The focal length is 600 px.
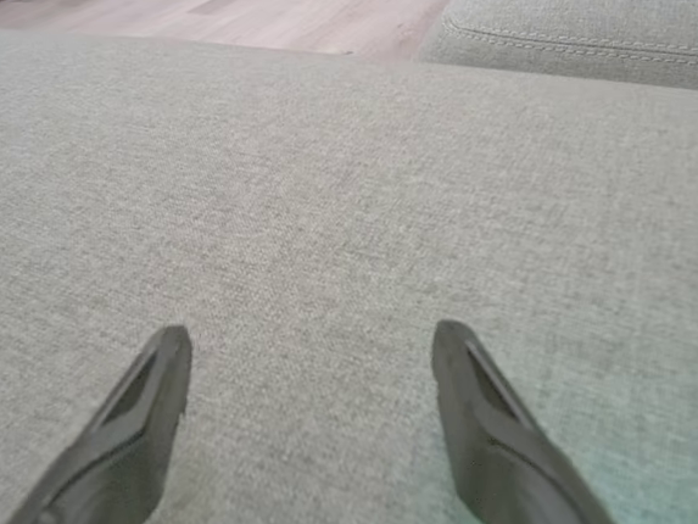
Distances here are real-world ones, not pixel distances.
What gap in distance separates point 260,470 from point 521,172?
117 millimetres

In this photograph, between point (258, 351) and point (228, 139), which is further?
point (228, 139)

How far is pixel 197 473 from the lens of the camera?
10.2 cm

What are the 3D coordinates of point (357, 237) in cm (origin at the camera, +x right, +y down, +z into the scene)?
(0.2, -0.6, 15.4)

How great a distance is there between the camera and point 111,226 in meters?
0.164

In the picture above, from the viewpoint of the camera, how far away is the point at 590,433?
10.5cm

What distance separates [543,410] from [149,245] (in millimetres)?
104

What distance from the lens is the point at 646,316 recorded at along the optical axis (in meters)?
0.127

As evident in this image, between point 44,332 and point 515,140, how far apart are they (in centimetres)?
14.8

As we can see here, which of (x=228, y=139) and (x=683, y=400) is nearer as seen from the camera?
(x=683, y=400)

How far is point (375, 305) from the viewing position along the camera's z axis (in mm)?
133

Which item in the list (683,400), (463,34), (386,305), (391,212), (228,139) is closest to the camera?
(683,400)

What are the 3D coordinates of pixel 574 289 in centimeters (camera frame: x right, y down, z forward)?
(4.9, 0.6, 13.4)

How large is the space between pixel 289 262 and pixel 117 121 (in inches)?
4.72

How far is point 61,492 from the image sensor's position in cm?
6.7

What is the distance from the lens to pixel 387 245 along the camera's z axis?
15.0 cm

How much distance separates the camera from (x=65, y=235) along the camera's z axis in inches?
6.36

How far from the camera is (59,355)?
125mm

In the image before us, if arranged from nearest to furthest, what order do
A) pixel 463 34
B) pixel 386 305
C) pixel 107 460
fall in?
pixel 107 460 < pixel 386 305 < pixel 463 34

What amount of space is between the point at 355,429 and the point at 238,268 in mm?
55

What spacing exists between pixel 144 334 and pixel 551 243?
97 millimetres

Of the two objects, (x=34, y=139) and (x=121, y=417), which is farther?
(x=34, y=139)

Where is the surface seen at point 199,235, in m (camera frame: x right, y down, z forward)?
(-0.040, -0.007, 0.158)
